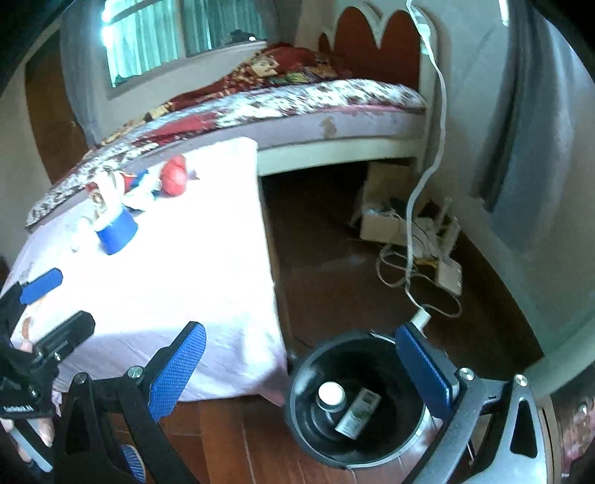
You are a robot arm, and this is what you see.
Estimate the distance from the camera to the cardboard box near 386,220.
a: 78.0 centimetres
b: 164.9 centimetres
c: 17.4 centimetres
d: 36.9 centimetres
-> a
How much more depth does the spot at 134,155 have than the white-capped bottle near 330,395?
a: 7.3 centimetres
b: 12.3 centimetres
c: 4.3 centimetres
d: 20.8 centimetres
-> b
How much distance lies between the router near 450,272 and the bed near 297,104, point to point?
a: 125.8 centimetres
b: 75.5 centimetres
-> b
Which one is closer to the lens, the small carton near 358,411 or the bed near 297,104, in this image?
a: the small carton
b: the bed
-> a
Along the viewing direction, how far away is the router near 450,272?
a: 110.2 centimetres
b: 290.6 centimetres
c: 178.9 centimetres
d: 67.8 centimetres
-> d
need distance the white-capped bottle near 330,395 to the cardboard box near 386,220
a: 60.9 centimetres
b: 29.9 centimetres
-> a
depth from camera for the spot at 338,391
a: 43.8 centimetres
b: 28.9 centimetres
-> a
